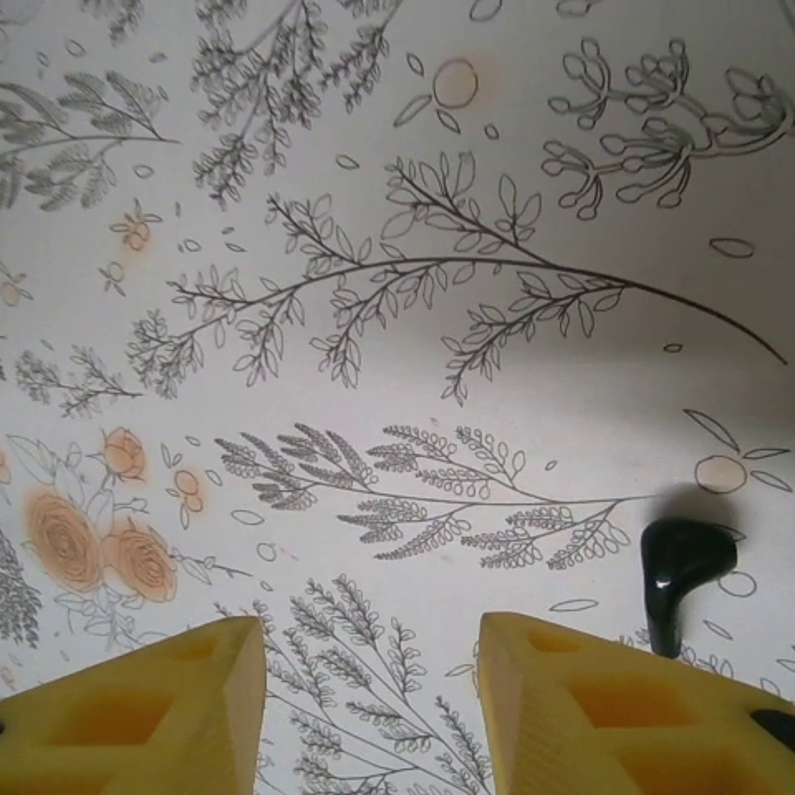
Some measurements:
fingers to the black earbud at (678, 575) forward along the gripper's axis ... 0.9 in.
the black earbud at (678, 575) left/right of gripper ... Right.
